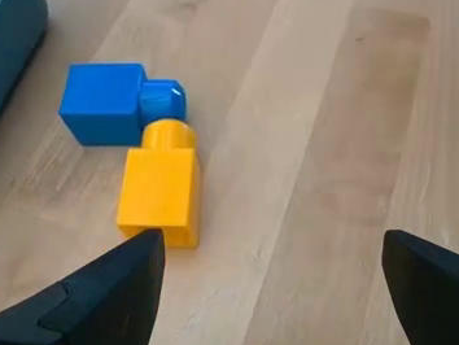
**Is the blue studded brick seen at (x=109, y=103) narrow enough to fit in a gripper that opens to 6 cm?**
yes

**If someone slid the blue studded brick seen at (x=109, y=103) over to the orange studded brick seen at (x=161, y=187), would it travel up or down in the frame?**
down

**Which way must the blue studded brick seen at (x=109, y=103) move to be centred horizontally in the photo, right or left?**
right

